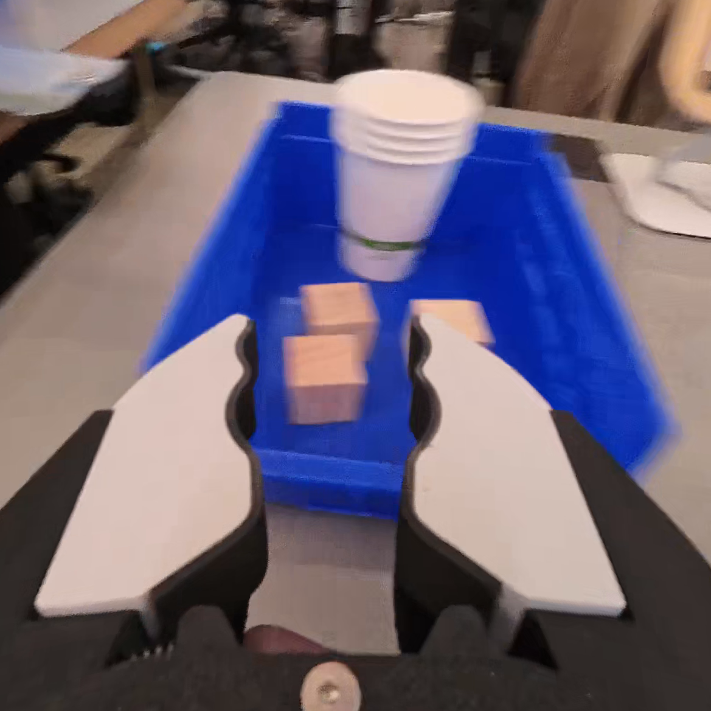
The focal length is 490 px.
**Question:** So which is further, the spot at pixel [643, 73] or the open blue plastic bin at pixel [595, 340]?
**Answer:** The spot at pixel [643, 73] is the more distant one.

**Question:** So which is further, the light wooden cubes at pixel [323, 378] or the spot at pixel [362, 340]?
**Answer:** The spot at pixel [362, 340] is the more distant one.

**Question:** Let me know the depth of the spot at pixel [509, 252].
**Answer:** Roughly 0.388m from the viewpoint.

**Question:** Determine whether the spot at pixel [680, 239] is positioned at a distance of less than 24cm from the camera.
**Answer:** nope

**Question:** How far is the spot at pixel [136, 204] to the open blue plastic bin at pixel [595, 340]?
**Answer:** roughly 0.399m

